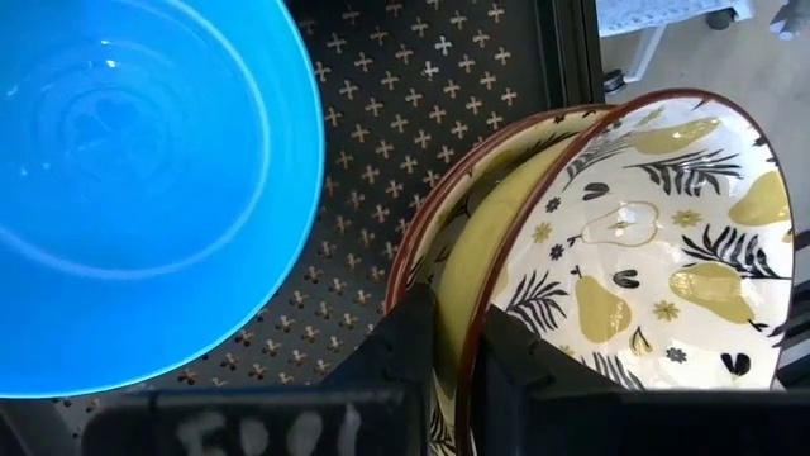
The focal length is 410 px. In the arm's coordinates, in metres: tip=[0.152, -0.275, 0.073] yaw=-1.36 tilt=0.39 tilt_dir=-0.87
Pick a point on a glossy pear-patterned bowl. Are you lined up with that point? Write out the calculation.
Glossy pear-patterned bowl: pixel (658, 241)
Where the gripper would land: (381, 254)
Error right in the image ≈ 0.076 m
Error up in the image ≈ 0.011 m
Image right, in the arm's axes = (cos(yaw), sin(yaw)) = (cos(-1.36), sin(-1.36)) = (0.209, -0.978)
Image up, in the arm's axes = (-sin(yaw), cos(yaw)) = (0.978, 0.209)
Move = error right × image right + error up × image up = 0.076 × (0.209, -0.978) + 0.011 × (0.978, 0.209) = (0.027, -0.072) m
Target = tip + move = (0.152, -0.275) + (0.027, -0.072) = (0.179, -0.347) m
Distance to move = √(0.027² + (-0.072)²) = 0.077 m
Lined up (within 0.02 m)? 0.077 ≥ 0.02, so no
